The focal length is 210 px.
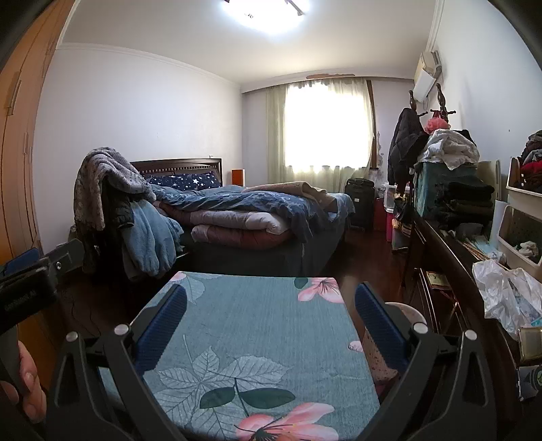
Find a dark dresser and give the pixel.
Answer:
(451,271)

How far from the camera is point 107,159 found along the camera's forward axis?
0.65m

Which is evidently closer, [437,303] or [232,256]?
[437,303]

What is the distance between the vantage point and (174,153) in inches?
98.48

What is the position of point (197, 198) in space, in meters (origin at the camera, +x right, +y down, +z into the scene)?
(-0.429, -0.157, 1.151)

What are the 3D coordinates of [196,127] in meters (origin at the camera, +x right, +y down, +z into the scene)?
(-1.132, -1.482, 2.753)

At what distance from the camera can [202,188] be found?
2.50m

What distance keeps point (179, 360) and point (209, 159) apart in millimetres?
3133

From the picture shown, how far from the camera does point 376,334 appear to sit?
0.08 m

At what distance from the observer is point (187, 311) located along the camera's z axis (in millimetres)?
501

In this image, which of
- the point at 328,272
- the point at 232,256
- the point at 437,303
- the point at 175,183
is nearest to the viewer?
the point at 437,303

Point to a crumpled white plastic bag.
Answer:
(505, 295)

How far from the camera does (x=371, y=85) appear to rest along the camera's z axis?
2498mm

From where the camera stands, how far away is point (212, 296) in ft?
1.92

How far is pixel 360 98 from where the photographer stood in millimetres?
2637

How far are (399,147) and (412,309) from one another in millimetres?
1061

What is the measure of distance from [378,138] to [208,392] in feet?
11.24

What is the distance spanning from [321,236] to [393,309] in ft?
4.15

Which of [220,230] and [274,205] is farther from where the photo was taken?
[220,230]

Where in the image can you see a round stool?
[379,356]
